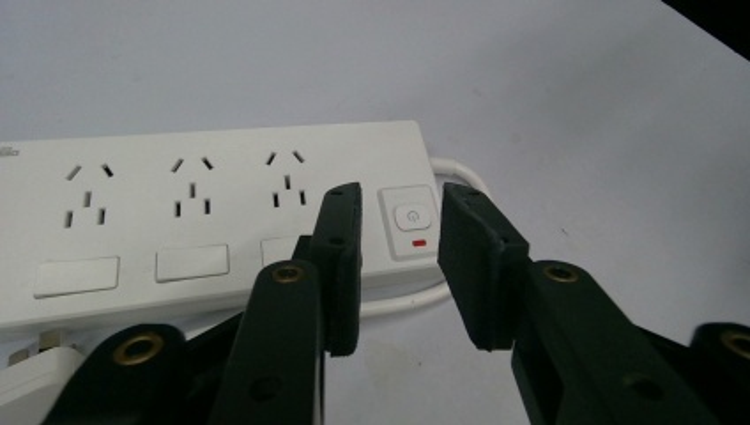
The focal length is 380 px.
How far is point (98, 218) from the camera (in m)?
0.163
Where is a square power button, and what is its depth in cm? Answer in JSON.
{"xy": [407, 202], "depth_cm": 18.8}
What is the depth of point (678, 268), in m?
0.230
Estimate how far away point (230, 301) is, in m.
0.163
